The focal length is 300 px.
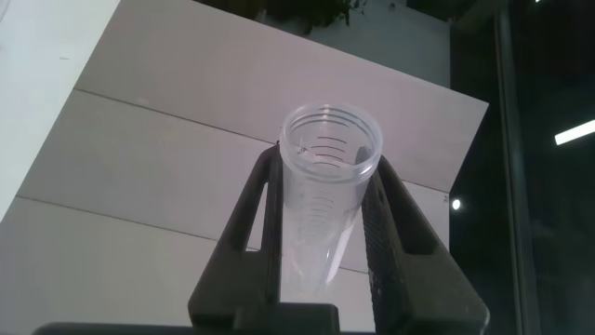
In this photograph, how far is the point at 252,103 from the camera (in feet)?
3.629

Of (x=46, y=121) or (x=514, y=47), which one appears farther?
(x=514, y=47)

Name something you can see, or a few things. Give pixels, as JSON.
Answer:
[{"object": "tube", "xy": [327, 201]}]

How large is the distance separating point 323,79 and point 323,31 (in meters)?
2.113

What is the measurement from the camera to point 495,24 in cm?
301.0

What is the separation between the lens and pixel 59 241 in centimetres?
79.5

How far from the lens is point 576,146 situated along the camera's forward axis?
2.369 meters

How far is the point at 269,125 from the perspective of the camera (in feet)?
3.710

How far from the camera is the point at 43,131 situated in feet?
0.894

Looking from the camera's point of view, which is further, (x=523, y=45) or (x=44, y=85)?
(x=523, y=45)

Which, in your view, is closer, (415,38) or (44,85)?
(44,85)

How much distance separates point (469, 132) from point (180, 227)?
46.18 inches

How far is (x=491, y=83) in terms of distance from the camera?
290.4 cm

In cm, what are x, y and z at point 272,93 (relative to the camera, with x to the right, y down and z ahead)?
(-8.1, -28.2, 110.6)

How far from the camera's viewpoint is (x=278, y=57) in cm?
107.7

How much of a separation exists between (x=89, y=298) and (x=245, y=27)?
0.919 metres

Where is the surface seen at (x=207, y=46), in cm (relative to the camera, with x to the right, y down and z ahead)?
(-30.4, -43.0, 104.5)

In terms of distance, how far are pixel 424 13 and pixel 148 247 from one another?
12.417 ft
